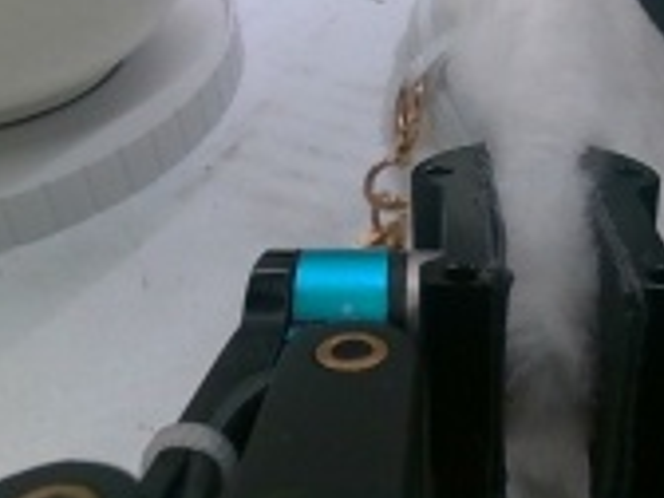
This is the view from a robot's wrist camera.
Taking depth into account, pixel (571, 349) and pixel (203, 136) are 18 cm apart.
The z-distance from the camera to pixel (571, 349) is 9 cm.
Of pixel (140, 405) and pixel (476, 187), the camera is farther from pixel (140, 405).
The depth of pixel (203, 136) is 25 cm.
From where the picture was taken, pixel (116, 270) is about 22 cm away.
